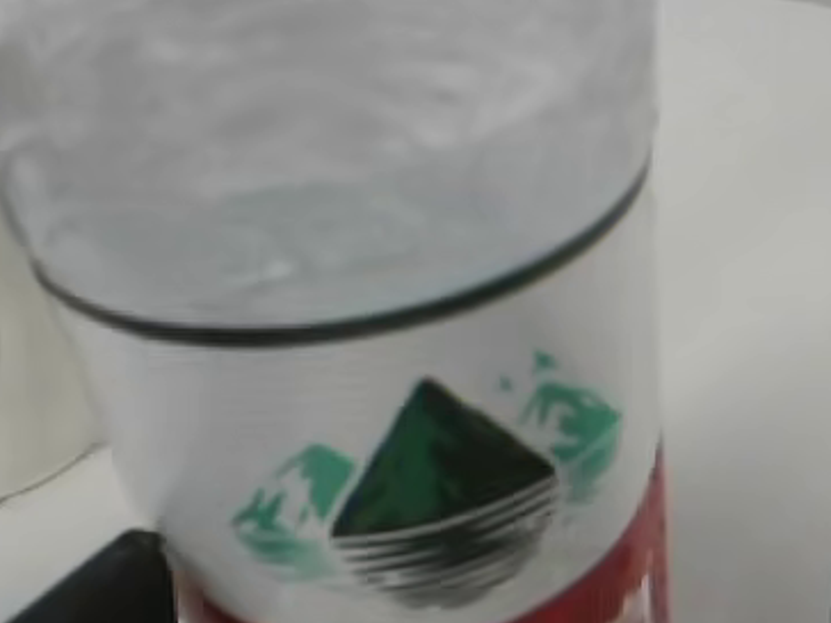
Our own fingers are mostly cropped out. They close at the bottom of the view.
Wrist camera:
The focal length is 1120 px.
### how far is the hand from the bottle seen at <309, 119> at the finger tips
around 2.3 inches

